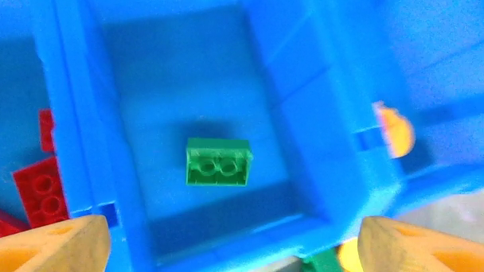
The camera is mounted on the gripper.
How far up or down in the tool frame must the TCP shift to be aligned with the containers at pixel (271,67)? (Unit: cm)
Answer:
Down: 2.3cm
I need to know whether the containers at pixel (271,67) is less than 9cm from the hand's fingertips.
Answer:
No
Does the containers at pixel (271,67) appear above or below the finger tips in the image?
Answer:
Above
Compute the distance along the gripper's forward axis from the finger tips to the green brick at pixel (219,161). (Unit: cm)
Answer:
Roughly 12.3cm
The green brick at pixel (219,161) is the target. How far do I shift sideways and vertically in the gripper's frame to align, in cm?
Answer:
Left: 1.1cm, then down: 7.6cm
